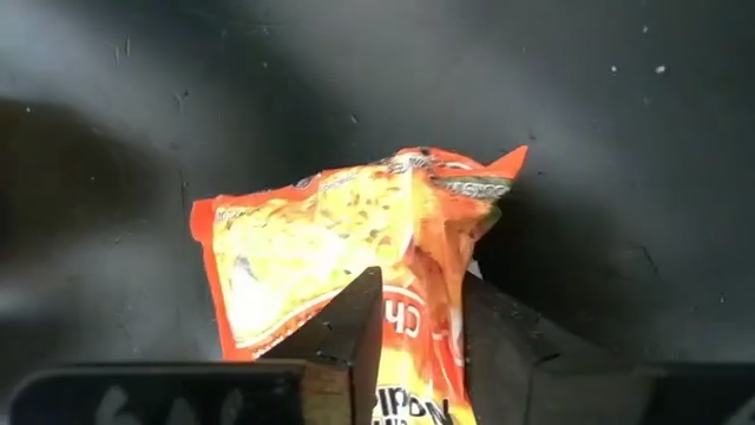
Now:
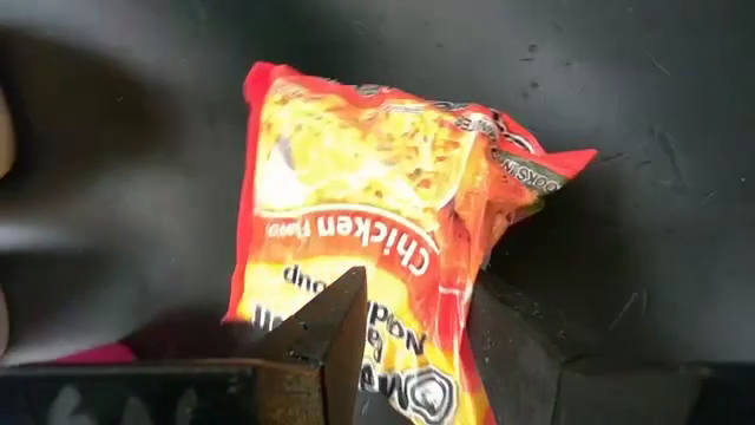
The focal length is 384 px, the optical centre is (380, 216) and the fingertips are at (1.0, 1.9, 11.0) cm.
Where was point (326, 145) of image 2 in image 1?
[280, 247]
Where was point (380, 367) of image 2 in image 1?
out of view
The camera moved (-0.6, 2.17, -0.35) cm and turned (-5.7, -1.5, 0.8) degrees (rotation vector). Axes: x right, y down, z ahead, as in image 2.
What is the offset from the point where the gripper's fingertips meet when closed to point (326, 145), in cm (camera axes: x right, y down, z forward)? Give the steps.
Same point in image 1: (280, 247)
Lens distortion: small
Corrected for the turn = (280, 247) rotated by (5.7, 1.5, -0.8) degrees = (291, 210)
Disparity in y = 210 − 145 = 65 px
Pixels from centre = 210 − 216 = -6 px
Depth = (focal length × move down − pixels from centre × move ahead) ÷ disparity = (384 × 2.17 − (-6) × (-0.35)) ÷ 65 = (833.28 − 2.1) ÷ 65 = 831.18 ÷ 65 = 12.8 cm
Right of the camera = (x − centre x) × depth ÷ focal length = (326 − 380) × 12.8 ÷ 384 = -1.8 cm
Down from the camera = (y − centre y) × depth ÷ focal length = (145 − 216) × 12.8 ÷ 384 = -2.4 cm
Offset = (right, down, depth) − fingertips = (-1.8, -2.4, 12.8) − (1.0, 1.9, 11.0) = (-2.8, -4.3, 1.8) cm
Between the fingers? no
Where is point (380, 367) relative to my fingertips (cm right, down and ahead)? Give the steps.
Same point in image 1: out of view, so can't triangulate
Estimated depth ≈ 11.2 cm
Right of the camera = (x − centre x) × depth ÷ focal length = (380 − 380) × 11.2 ÷ 384 = 0.0 cm
Down from the camera = (y − centre y) × depth ÷ focal length = (367 − 216) × 11.2 ÷ 384 = 4.4 cm
Offset = (right, down, depth) − fingertips = (0.0, 4.4, 11.2) − (1.0, 1.9, 11.0) = (-1.0, 2.5, 0.2) cm
Between the fingers? no
